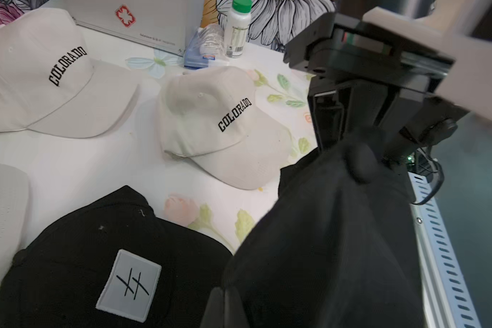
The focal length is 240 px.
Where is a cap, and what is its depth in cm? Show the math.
Position in the image: (41, 86)
Edges: (52, 134), (57, 8)
Span in pixels = sqrt((57 - 52)^2 + (134 - 8)^2) = 126 px
Real span: about 19.7 cm
Depth = focal length * real span / span in pixels = 240 * 19.7 / 126 = 37.5 cm
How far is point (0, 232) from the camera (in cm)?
27.5
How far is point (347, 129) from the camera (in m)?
0.16
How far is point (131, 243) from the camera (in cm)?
24.6
